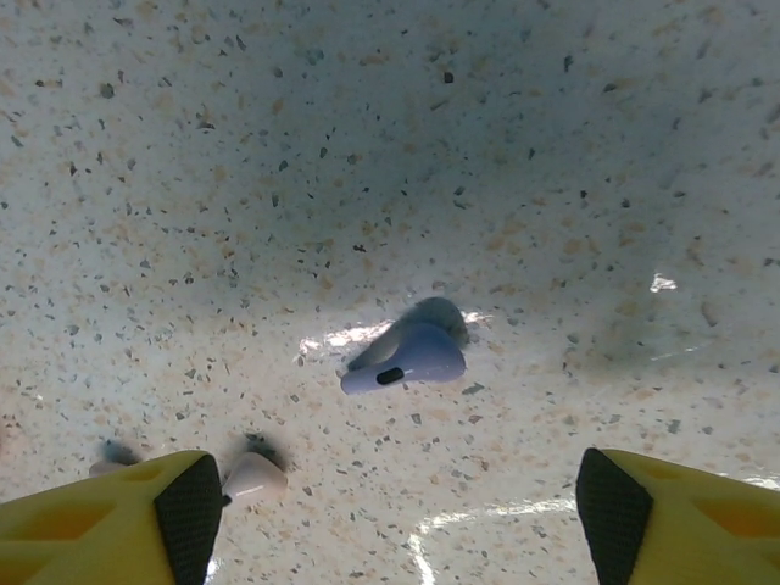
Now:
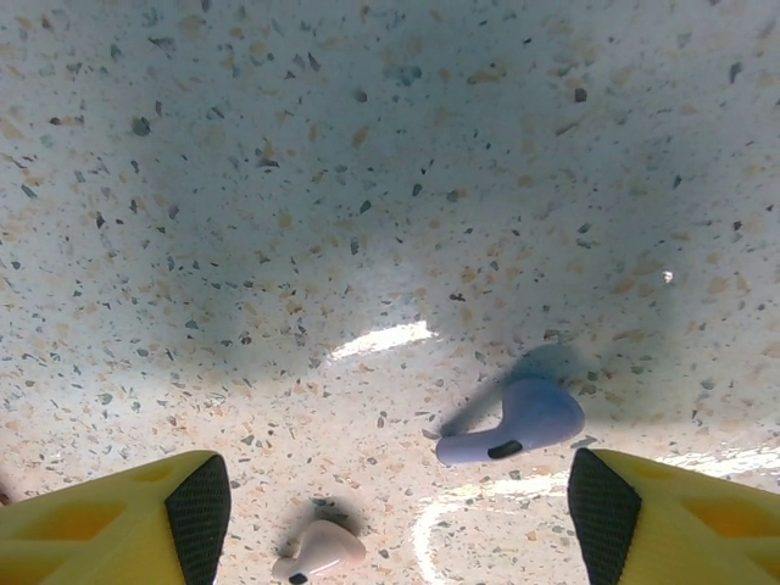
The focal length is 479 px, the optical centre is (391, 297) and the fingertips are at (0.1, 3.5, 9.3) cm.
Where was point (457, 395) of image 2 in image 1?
[362, 338]
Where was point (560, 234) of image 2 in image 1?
[439, 195]
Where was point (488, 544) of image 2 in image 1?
[396, 485]
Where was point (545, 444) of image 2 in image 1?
[438, 386]
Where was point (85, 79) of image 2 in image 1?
[64, 50]
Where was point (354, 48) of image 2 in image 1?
[271, 33]
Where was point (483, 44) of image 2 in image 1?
[370, 33]
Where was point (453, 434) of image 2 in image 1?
[356, 368]
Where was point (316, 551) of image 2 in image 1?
[243, 476]
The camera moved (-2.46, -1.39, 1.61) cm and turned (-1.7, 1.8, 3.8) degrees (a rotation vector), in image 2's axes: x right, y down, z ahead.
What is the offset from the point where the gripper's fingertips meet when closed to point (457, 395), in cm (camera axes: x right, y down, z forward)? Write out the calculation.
Same point in image 1: (362, 338)
Lens distortion: small
Without the rotation = (362, 338) rotated by (1.7, -1.8, -3.8) degrees = (349, 326)
Shift in x = 349 - 457 = -108 px
Pixels from centre = 349 - 391 = -42 px
Depth = (focal length * move right - pixels from centre * move ahead) / shift = (479 * (-2.46) - (-42) * 1.61) / (-108) = (-1178.34 - (-67.62)) / (-108) = -1110.72 / (-108) = 10.3 cm
Right of the camera = (x - centre x) * depth / focal length = (457 - 391) * 10.3 / 479 = 1.4 cm
Down from the camera = (y - centre y) * depth / focal length = (395 - 297) * 10.3 / 479 = 2.1 cm
From the fingertips = (right, down, depth) - fingertips = (1.4, 2.1, 10.3) - (0.1, 3.5, 9.3) = (1.3, -1.4, 1.0) cm
Would closing now pinch that exact spot? maybe
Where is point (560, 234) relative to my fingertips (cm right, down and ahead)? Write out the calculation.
Same point in image 1: (439, 195)
Lens distortion: small
Without the rotation = (439, 195) rotated by (1.7, -1.8, -3.8) degrees = (417, 178)
Shift in x = 417 - 560 = -143 px
Pixels from centre = 417 - 391 = 26 px
Depth = (focal length * move right - pixels from centre * move ahead) / shift = (479 * (-2.46) - 26 * 1.61) / (-143) = (-1178.34 - 41.86) / (-143) = -1220.2 / (-143) = 8.5 cm
Right of the camera = (x - centre x) * depth / focal length = (560 - 391) * 8.5 / 479 = 3.0 cm
Down from the camera = (y - centre y) * depth / focal length = (234 - 297) * 8.5 / 479 = -1.1 cm
From the fingertips = (right, down, depth) - fingertips = (3.0, -1.1, 8.5) - (0.1, 3.5, 9.3) = (2.9, -4.6, -0.8) cm
Would closing now pinch that exact spot? no
